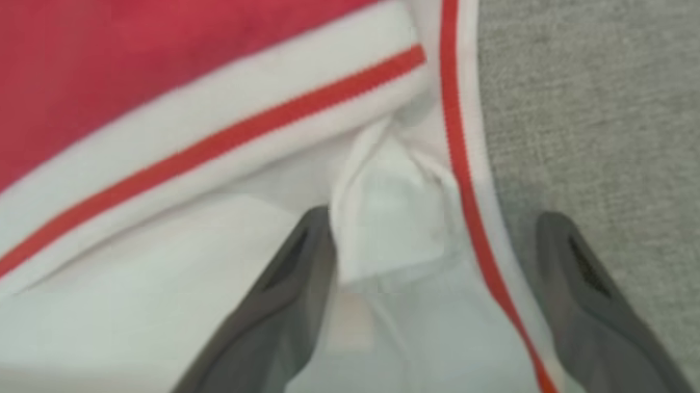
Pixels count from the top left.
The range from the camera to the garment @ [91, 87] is 105 mm.
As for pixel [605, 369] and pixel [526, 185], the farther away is pixel [526, 185].
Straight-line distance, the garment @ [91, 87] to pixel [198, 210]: 30 mm.
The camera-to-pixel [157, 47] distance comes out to 100 mm.
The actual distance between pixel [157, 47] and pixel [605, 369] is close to 93 mm.
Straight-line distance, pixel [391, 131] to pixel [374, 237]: 21 mm.
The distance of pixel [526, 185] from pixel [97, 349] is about 97 mm.
